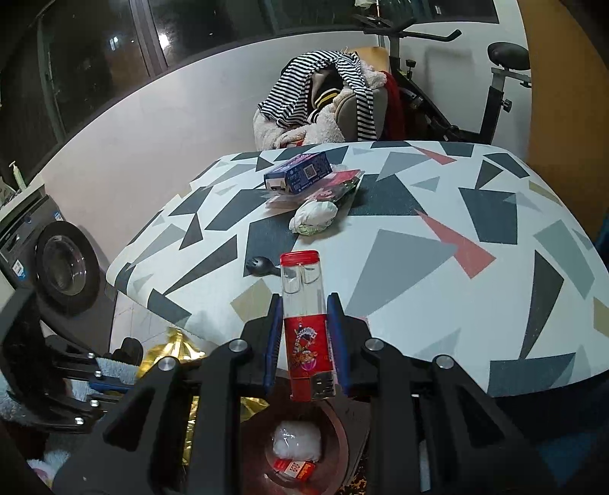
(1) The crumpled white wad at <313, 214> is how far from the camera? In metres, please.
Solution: 0.301
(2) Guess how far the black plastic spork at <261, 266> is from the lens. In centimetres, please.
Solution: 29.2
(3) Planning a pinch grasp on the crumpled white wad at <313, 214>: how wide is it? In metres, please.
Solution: 0.048
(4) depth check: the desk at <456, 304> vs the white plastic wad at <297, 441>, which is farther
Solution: white plastic wad
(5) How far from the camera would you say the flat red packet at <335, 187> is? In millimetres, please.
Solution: 345
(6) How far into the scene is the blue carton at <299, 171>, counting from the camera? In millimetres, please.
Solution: 339
